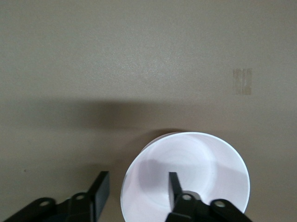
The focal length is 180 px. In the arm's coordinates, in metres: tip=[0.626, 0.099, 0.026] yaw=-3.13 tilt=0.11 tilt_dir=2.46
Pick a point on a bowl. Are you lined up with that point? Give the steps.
Bowl: pixel (203, 166)
Where the gripper would land: (137, 164)
Offset right in the picture ~ 0.076 m
Offset up in the picture ~ -0.009 m
Picture right, in the arm's axes = (cos(yaw), sin(yaw)) = (cos(-3.13), sin(-3.13)) = (-1.000, -0.012)
Picture up, in the arm's axes = (-sin(yaw), cos(yaw)) = (0.012, -1.000)
Move = offset right * picture right + offset up * picture up = 0.076 * (-1.000, -0.012) + (-0.009) * (0.012, -1.000) = (-0.076, 0.008) m
Goal = tip + move = (0.626, 0.099) + (-0.076, 0.008) = (0.550, 0.107) m
Distance to move = sqrt((-0.076)**2 + 0.008**2) = 0.076 m
Lined up (within 0.02 m)? 0.076 >= 0.02, so no
